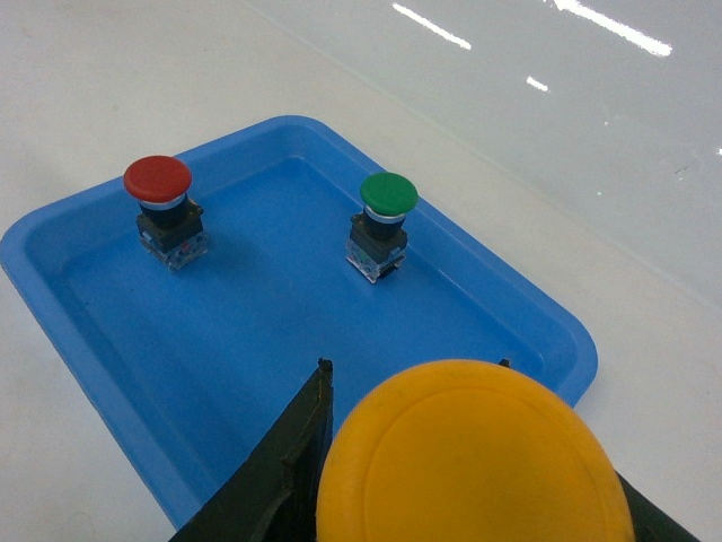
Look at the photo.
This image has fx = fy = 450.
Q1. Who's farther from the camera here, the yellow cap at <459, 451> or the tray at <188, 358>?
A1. My answer is the tray.

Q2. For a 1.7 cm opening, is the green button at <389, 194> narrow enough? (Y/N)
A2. N

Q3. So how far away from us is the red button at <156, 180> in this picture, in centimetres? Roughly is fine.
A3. Maybe 27 cm.

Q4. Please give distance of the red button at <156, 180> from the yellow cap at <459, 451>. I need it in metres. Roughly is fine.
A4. roughly 0.26 m

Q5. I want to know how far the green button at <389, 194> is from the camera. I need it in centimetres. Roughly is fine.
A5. That's 29 cm.

